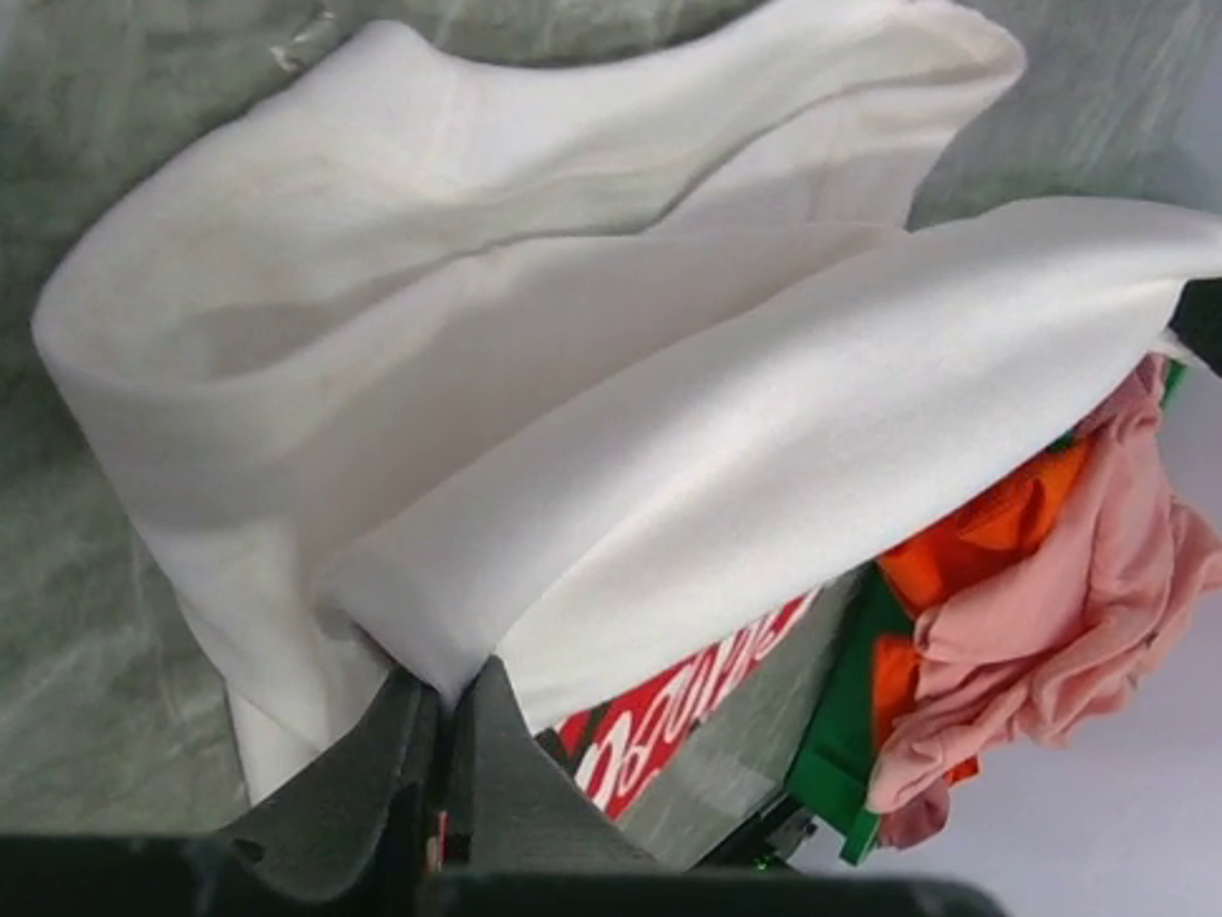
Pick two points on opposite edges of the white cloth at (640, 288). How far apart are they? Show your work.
Actual size ≈ 11.2 cm
Opposite edges: (523, 69), (803, 590)
Size in the image = √((803 - 523)² + (590 - 69)²) = 591 px
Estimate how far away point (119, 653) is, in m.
0.191
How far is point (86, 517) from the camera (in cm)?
17.2
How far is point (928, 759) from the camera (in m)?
0.492
